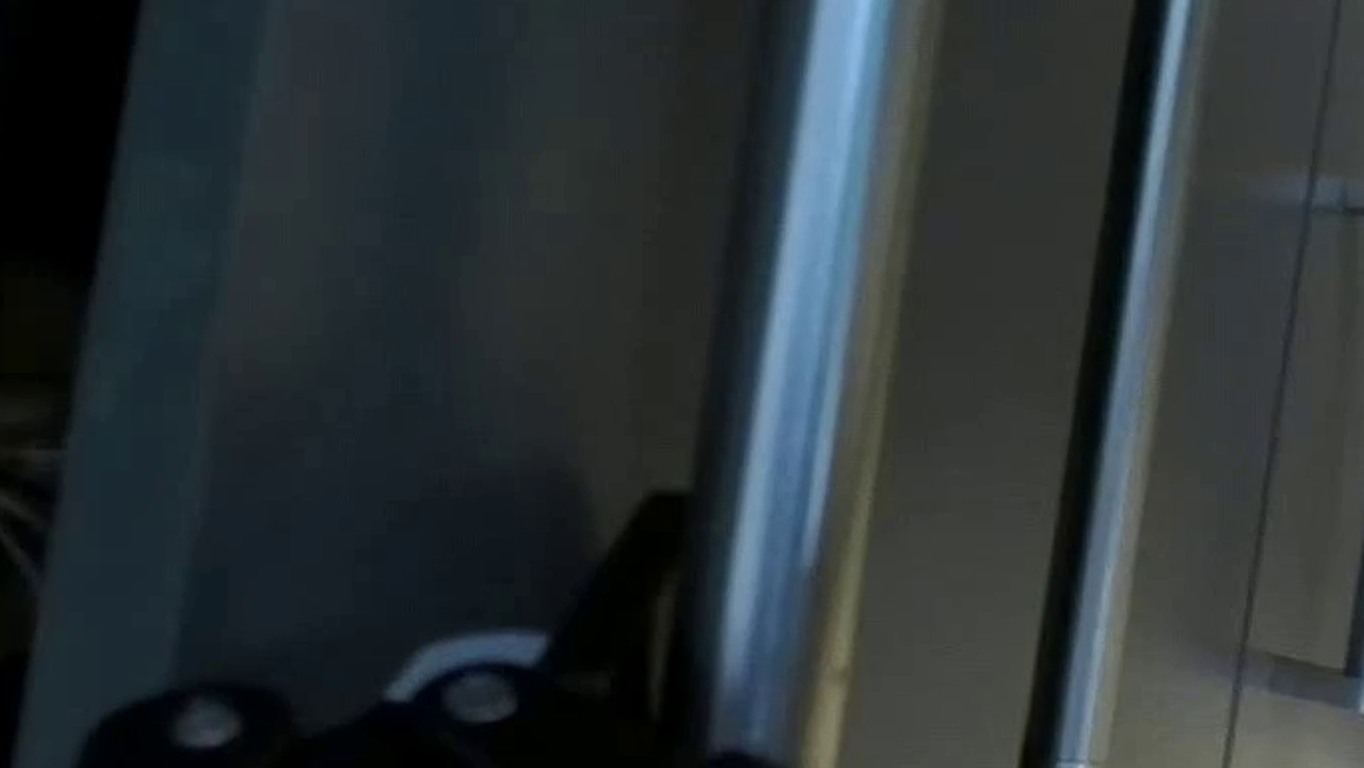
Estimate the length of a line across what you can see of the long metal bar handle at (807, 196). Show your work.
True size: about 1.5 cm
Opposite edges: (744, 187), (908, 211)
Size in the image = sqrt((908 - 744)^2 + (211 - 187)^2) = 166 px
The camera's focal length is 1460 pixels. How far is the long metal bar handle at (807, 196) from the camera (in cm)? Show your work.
Depth = focal length * true size / size in the image = 1460 * 1.5 / 166 = 13.2 cm
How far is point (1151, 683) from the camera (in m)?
0.40
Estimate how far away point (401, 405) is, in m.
0.15
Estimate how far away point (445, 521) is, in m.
0.15
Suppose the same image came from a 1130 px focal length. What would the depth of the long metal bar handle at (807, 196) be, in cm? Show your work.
Depth = focal length * true size / size in the image = 1130 * 1.5 / 166 = 10.2 cm
